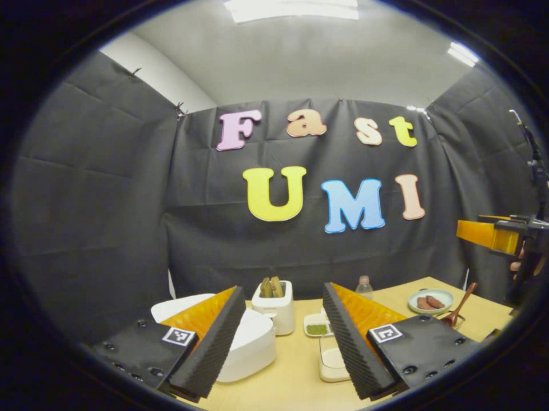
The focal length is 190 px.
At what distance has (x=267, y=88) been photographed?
7.296 feet

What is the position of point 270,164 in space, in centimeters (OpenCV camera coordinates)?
(-2.6, -26.7, 102.7)

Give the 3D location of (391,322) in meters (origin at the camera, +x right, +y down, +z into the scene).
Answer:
(0.061, 0.070, 0.061)

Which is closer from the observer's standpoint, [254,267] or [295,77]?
[254,267]

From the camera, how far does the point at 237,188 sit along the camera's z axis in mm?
1015

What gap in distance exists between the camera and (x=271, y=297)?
57.9cm

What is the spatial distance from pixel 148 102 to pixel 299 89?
2.133 metres

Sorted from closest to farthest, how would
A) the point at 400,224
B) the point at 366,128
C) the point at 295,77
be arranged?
1. the point at 400,224
2. the point at 366,128
3. the point at 295,77

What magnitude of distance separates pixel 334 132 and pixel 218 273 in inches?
46.67

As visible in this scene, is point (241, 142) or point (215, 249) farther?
point (241, 142)

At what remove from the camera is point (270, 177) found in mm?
1001

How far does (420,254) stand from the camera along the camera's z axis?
2.701ft

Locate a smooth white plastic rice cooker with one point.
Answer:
(250, 345)

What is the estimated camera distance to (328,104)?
3.483 feet

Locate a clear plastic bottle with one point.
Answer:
(364, 287)

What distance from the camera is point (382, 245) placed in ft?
2.880

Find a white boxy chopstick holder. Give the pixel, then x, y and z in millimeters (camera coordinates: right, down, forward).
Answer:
(276, 311), at (3, 381, 485)

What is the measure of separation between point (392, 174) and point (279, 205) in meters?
0.720

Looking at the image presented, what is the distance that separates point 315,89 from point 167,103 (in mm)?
2024

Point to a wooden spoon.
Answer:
(469, 294)

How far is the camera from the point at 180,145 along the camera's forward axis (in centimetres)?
113.7

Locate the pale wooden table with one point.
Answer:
(285, 377)
